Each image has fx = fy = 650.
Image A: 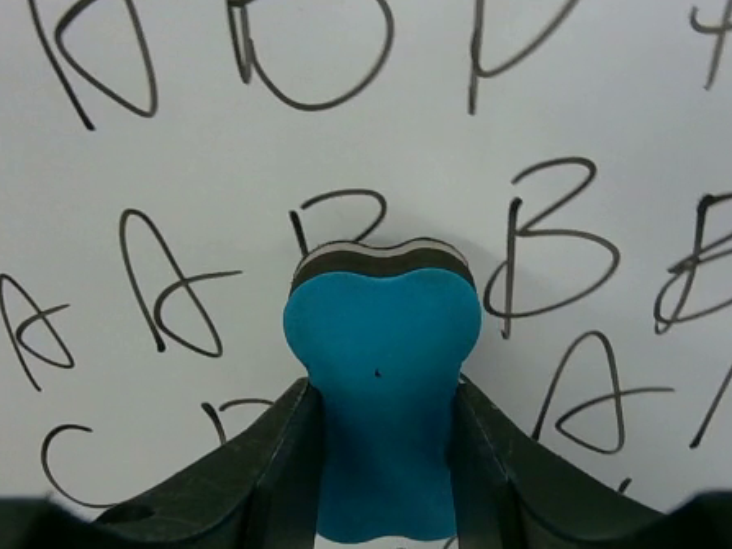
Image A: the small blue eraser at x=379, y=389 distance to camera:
13.1 centimetres
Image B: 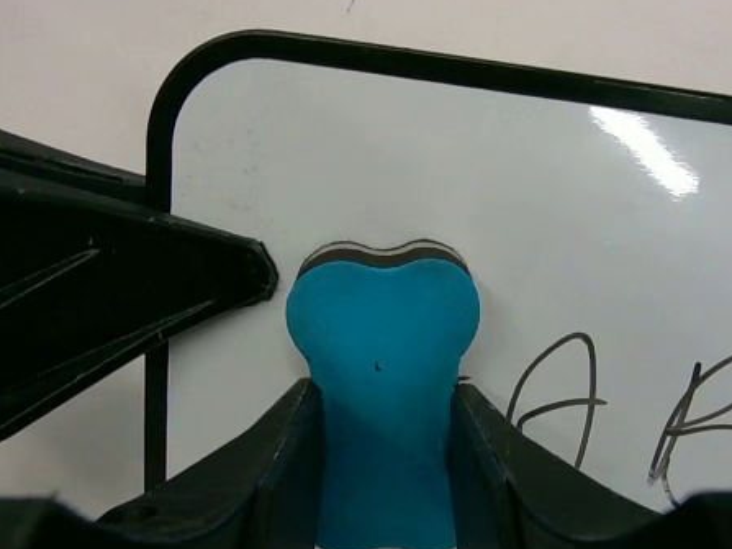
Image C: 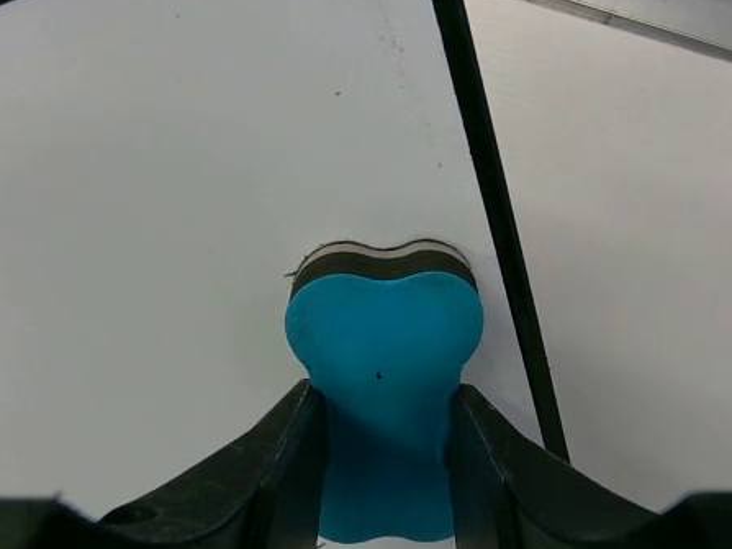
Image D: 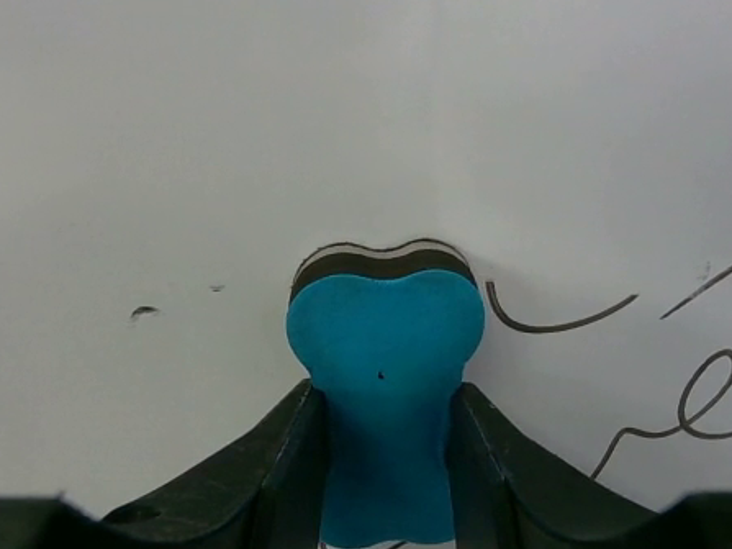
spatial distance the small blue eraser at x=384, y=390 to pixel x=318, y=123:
6.0 centimetres
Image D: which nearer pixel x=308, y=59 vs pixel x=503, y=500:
pixel x=503, y=500
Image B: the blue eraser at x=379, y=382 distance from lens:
13.1 centimetres
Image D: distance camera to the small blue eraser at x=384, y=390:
13.0 centimetres
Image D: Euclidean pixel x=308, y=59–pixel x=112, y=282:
6.7 centimetres
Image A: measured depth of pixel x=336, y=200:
15.3 centimetres
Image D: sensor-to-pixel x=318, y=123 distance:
14.4 centimetres
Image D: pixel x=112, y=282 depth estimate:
15.0 centimetres
